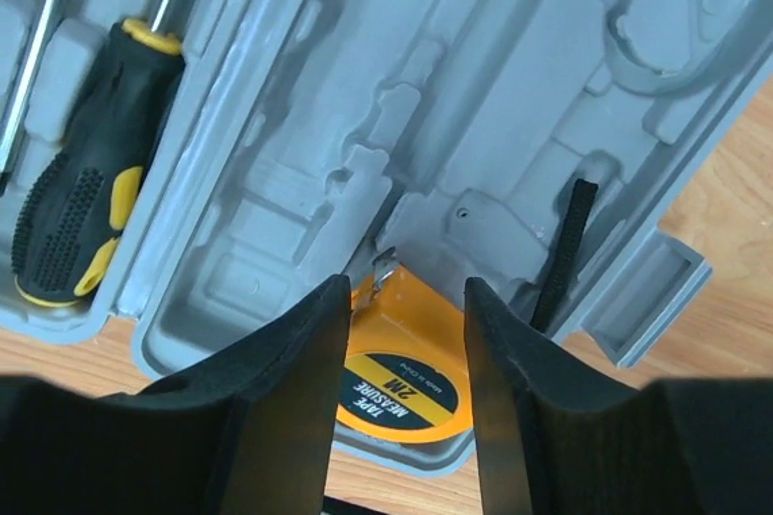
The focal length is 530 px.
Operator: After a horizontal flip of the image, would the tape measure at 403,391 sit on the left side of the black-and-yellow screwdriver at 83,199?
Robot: yes
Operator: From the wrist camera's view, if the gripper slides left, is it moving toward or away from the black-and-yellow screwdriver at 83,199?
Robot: toward
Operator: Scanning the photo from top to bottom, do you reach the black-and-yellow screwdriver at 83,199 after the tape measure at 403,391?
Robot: no
